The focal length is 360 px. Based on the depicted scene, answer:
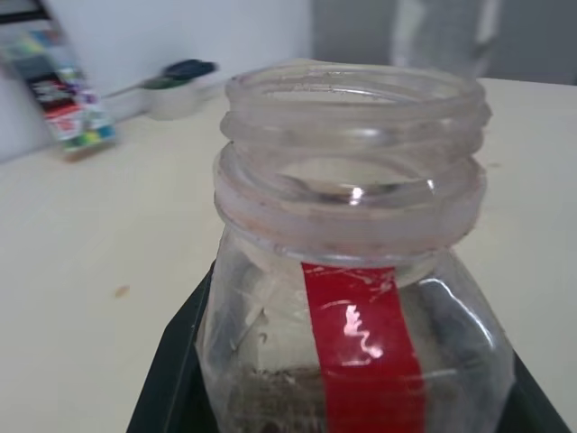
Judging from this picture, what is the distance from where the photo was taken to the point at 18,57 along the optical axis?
1.310ft

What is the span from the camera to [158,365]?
67 millimetres

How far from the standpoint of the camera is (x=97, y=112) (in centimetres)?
44.4

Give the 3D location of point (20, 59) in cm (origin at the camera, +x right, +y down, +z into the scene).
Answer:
(-30.5, -17.9, 39.9)

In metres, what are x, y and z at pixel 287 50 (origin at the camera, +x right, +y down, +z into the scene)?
(-0.005, -0.379, 0.808)

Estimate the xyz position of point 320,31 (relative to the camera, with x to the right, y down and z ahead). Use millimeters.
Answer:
(73, -439, 835)

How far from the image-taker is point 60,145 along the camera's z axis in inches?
16.32

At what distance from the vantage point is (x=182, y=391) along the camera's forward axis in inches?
2.33

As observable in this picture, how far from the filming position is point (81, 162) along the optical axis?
16.93 inches

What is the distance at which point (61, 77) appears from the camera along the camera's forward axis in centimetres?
42.2

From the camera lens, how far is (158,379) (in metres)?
0.063

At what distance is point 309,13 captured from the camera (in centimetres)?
82.7
